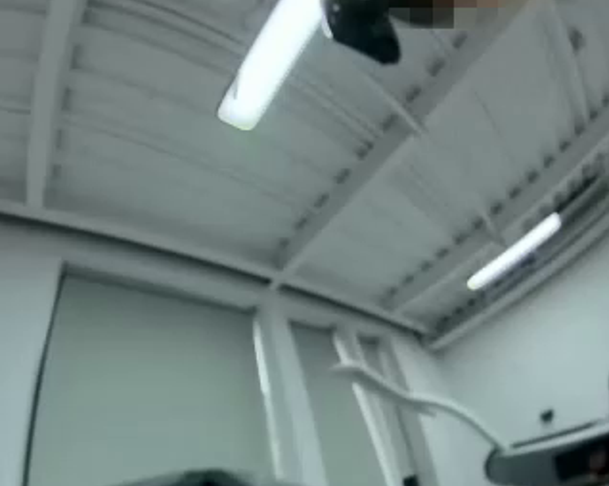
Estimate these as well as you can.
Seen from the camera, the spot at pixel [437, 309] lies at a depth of 412 centimetres.
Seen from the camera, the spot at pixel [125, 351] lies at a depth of 134 centimetres.
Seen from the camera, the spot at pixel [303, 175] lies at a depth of 209 centimetres.
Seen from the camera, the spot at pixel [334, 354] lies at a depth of 276 centimetres.
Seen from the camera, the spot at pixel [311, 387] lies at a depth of 222 centimetres.
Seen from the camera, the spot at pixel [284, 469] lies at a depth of 147 centimetres.
